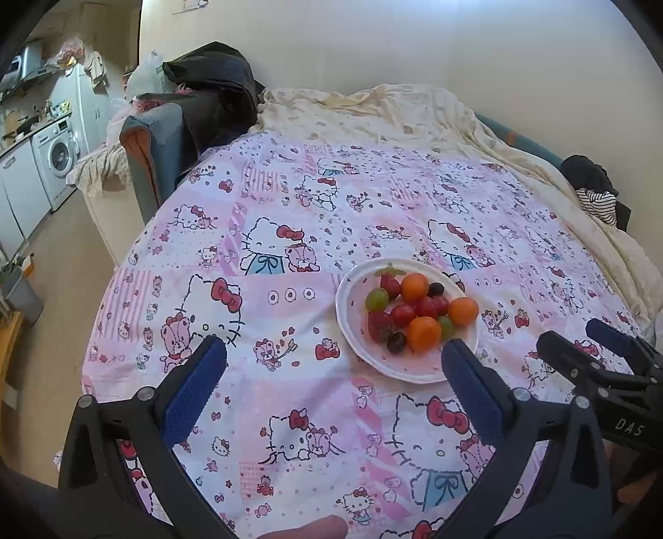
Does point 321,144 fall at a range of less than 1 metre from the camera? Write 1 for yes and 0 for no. 1
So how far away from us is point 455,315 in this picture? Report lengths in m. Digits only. 0.299
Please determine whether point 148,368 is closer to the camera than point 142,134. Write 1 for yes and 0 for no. 1
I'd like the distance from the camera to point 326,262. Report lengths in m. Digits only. 0.358
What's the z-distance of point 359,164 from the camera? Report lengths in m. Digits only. 0.661
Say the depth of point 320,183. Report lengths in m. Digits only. 0.539
